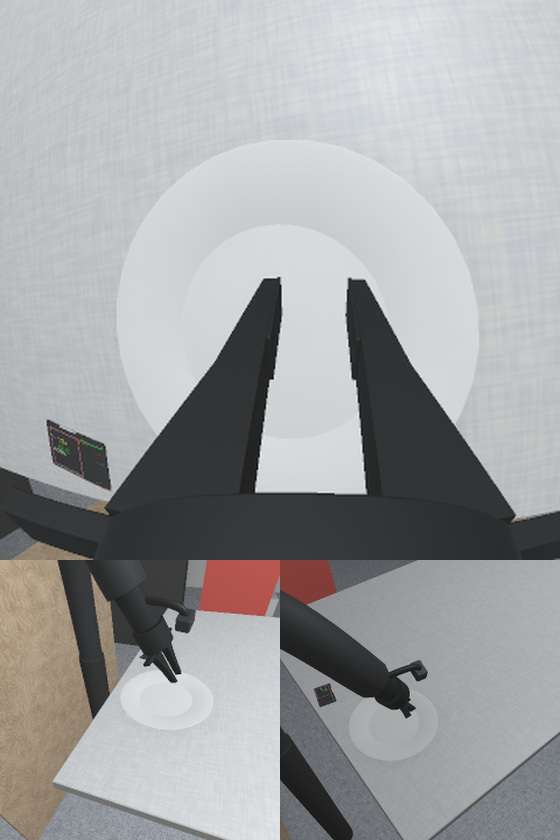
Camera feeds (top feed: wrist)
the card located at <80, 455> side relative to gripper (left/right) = Left
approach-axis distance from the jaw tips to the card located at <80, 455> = 3 in
